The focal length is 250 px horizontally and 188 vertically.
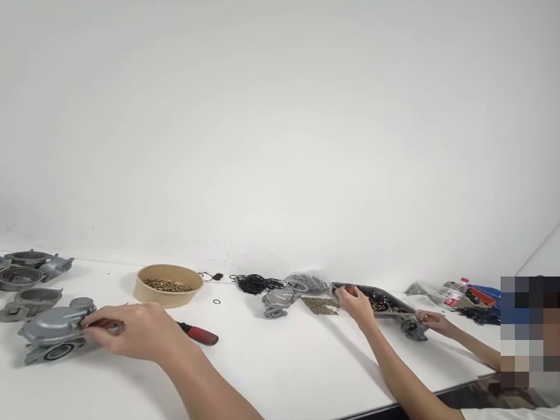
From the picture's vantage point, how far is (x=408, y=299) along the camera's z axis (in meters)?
1.023

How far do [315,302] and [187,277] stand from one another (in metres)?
0.413

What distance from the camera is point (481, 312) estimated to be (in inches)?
50.72

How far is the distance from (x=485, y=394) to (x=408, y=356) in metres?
0.834

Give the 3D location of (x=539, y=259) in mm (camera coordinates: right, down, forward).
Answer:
(1805, 459, 1697)

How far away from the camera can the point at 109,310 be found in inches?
11.92

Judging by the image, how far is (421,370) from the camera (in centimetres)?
63.1

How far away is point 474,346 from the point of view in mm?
722

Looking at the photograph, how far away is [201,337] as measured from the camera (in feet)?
1.424

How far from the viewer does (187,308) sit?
1.738ft

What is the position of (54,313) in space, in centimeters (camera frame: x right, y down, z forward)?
(-29.3, 17.7, 30.6)

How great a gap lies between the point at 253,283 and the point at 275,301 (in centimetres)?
13.8

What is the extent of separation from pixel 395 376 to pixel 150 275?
0.616 metres

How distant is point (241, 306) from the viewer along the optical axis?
61.1 cm

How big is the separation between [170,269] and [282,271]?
16.18 inches

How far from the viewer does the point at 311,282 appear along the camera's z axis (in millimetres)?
832

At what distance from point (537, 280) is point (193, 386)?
766 mm

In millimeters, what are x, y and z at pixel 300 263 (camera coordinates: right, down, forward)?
(80, 275, 941)
